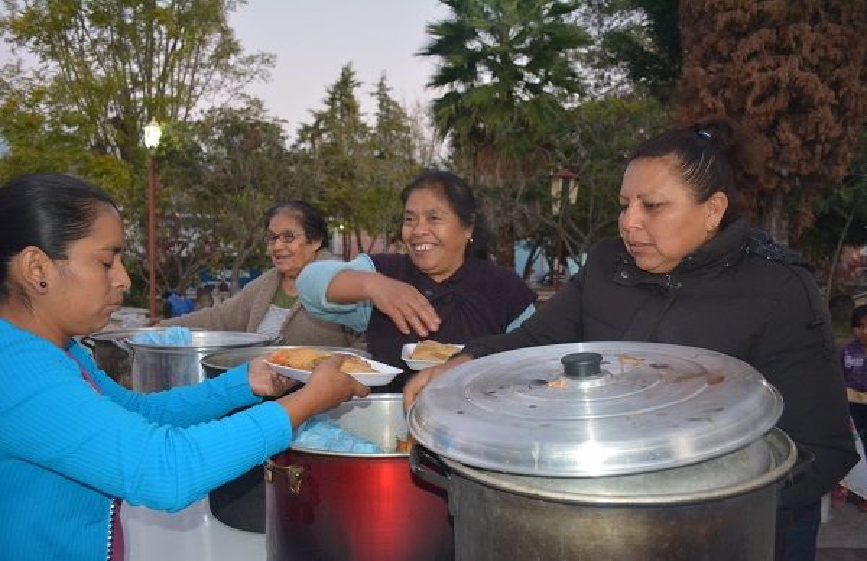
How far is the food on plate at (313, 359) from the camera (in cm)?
194.8
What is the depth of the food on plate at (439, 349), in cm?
220.9
